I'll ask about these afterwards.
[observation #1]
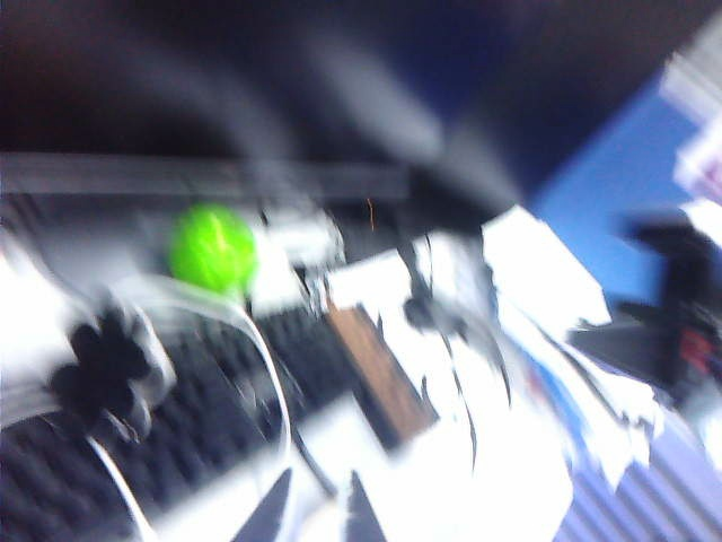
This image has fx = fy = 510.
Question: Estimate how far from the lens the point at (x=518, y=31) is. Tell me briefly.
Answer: Estimated at 54.1 cm.

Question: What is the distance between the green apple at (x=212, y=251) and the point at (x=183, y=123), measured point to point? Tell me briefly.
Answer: About 13.8 cm, straight-line.

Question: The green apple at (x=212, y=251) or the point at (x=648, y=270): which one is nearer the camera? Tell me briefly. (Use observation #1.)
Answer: The green apple at (x=212, y=251) sits closer.

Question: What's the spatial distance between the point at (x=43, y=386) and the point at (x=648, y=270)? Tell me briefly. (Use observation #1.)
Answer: Approximately 82.7 cm.

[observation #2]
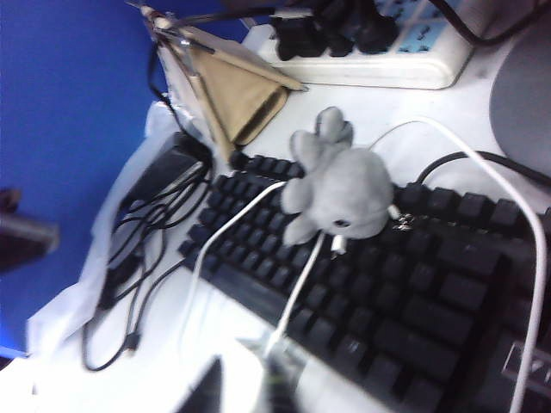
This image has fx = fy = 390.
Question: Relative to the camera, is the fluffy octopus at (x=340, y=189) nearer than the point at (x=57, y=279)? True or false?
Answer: true

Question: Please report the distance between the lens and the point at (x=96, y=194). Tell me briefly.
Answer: I'd say 54.6 cm.

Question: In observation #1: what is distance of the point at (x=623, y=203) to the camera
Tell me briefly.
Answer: Roughly 83.0 cm from the viewpoint.

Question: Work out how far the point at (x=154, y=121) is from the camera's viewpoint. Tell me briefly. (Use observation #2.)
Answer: 54.6 cm or so.

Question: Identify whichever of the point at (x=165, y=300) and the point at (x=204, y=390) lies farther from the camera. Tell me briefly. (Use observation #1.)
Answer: The point at (x=165, y=300), I'd say.

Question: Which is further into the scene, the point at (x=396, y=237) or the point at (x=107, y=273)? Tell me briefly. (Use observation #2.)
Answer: Farther: the point at (x=107, y=273)

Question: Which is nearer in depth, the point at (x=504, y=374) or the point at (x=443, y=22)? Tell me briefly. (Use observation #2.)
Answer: The point at (x=504, y=374) is closer.

